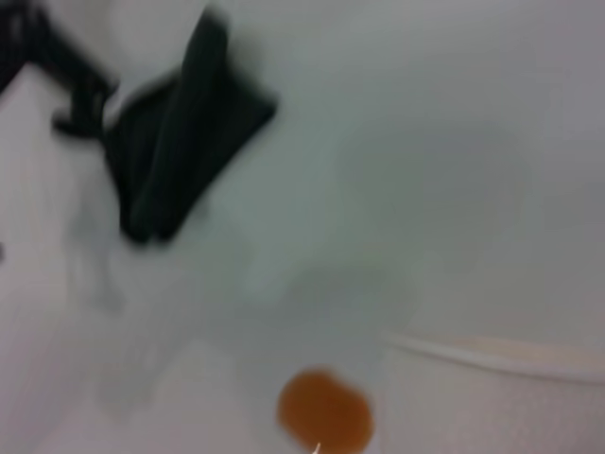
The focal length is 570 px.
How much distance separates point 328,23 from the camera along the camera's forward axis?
377 millimetres

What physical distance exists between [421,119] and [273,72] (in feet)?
0.33

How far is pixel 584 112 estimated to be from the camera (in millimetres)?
319

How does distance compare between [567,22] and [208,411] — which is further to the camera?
[567,22]

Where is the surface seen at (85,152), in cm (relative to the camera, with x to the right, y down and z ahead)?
(-14.1, -4.8, 36.4)

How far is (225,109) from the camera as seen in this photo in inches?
13.25

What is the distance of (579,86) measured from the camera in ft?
1.07

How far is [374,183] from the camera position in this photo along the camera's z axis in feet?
1.05

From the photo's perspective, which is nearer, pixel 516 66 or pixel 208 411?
pixel 208 411

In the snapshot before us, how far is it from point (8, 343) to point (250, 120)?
0.594 ft

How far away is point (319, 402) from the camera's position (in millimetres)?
270

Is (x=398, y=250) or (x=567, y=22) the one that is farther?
(x=567, y=22)

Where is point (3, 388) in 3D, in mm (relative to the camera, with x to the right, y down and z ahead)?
(-158, 83, 299)

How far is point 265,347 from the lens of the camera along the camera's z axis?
0.29 m

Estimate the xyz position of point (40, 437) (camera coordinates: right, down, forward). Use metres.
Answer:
(-0.132, 0.103, 0.284)

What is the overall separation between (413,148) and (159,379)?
0.606 feet

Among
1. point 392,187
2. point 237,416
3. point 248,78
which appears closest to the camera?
point 237,416

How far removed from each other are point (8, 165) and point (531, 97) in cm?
32.3

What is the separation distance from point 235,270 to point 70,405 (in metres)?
0.10

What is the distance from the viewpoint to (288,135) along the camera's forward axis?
1.124 feet

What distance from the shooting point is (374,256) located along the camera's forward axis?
300 millimetres

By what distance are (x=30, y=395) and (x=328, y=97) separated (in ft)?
0.76

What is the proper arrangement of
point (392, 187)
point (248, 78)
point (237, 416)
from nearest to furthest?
point (237, 416)
point (392, 187)
point (248, 78)
